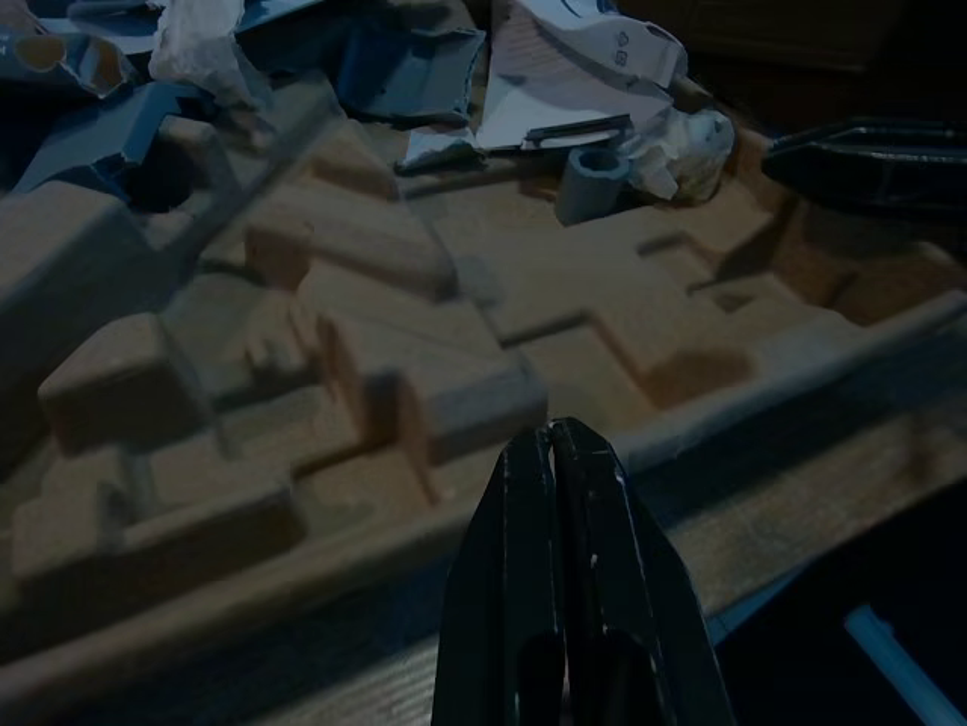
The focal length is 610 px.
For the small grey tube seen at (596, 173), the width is 2.5 cm.
